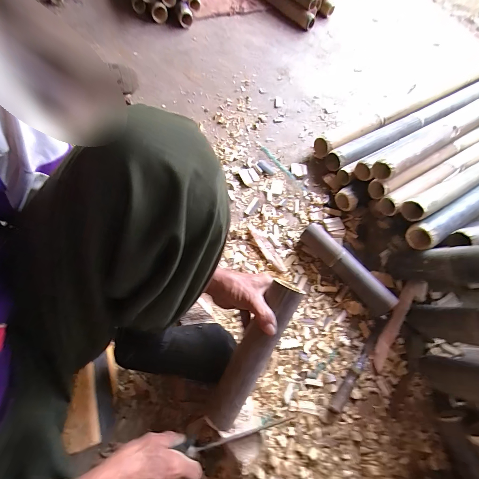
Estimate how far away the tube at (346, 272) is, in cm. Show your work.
Endpoints: (305, 228), (390, 311)
Physical size ≈ 29.9 cm
Size in pixels = √((390 − 305)² + (311 − 228)²) = 119 px
Focal length ≈ 260 px
Distance from the camera = focal length × physical size ÷ size in pixels = 260 × 29.9 ÷ 119 = 65.3 cm
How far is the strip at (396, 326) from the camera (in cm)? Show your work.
Endpoints: (420, 281), (375, 372)
Physical size ≈ 24.1 cm
Size in pixels = √((420 − 375)² + (372 − 281)²) = 102 px
Distance from the camera = focal length × physical size ÷ size in pixels = 260 × 24.1 ÷ 102 = 61.4 cm
